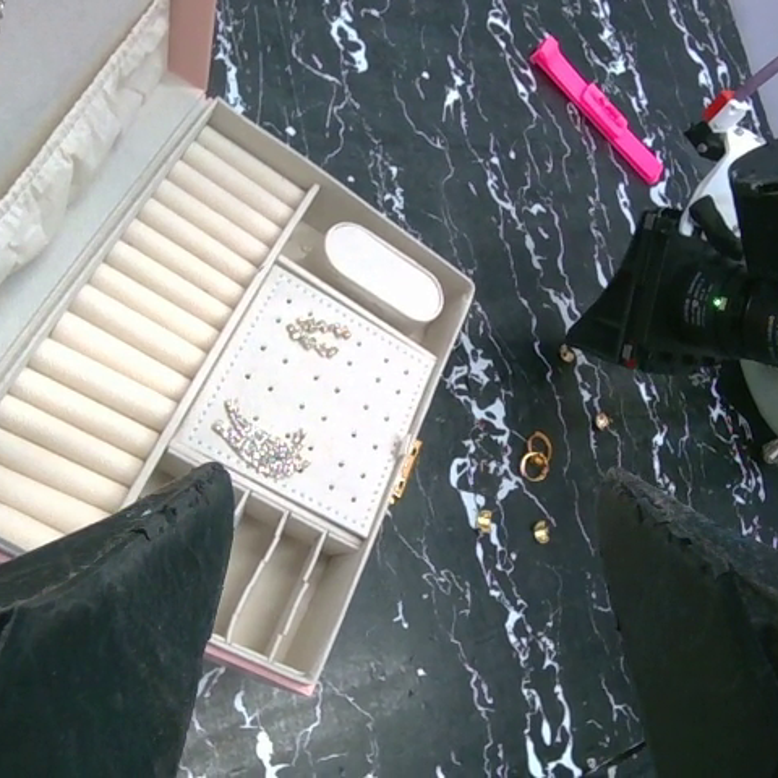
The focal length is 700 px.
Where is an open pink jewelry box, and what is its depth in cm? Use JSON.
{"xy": [282, 665], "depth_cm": 30.0}
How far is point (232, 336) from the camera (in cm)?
32.1
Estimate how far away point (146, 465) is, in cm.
28.4
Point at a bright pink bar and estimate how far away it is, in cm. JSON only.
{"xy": [597, 109], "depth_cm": 61.5}
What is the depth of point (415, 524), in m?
0.431
